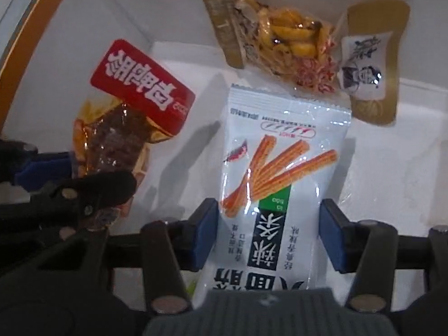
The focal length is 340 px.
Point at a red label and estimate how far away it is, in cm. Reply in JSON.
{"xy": [128, 74], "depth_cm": 15.6}
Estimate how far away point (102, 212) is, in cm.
13.3
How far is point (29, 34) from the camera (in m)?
0.150
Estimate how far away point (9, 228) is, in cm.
8.5
